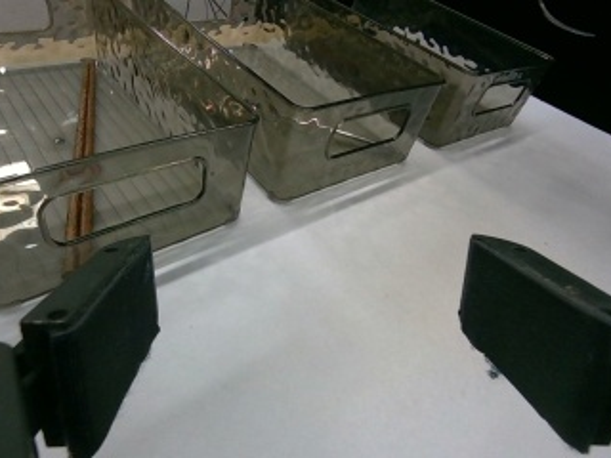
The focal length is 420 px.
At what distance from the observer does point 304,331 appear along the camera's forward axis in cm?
22.6

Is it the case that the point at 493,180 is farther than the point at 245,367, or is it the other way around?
the point at 493,180

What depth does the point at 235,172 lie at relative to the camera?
24.1 centimetres

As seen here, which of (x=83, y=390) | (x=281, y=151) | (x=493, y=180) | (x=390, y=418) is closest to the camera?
(x=83, y=390)

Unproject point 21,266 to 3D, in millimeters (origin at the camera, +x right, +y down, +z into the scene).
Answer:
(-131, 17, 181)

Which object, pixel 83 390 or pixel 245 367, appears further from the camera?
pixel 245 367

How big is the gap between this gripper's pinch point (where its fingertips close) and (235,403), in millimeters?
109

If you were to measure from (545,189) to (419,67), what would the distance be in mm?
172

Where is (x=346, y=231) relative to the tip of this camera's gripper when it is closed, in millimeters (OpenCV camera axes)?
(27, -6, 179)

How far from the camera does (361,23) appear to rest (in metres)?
0.423

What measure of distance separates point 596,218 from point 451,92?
0.170 metres

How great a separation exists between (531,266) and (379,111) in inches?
8.99

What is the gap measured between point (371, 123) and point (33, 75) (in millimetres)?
297

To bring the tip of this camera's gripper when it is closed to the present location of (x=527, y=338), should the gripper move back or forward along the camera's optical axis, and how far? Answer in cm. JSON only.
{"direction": "back", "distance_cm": 3.0}

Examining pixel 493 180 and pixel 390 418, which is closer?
pixel 390 418

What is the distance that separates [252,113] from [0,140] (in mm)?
192

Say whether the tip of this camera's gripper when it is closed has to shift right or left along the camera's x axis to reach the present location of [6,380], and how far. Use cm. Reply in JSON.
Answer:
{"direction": "left", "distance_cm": 4.1}

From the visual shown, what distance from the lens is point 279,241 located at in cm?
27.1

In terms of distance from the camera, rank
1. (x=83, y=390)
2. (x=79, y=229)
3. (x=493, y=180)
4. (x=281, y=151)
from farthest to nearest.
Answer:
(x=493, y=180), (x=281, y=151), (x=79, y=229), (x=83, y=390)

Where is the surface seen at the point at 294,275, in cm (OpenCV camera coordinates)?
(-0.7, 2.9, 25.3)

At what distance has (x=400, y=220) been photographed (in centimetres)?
31.7

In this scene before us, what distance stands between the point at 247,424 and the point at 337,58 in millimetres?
347

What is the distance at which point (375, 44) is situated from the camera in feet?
1.213

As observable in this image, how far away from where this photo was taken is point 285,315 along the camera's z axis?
230 mm

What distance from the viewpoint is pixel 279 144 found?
0.268 m

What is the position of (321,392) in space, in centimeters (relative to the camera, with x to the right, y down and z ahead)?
(0.8, 8.0, 20.3)

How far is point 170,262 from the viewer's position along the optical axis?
237mm
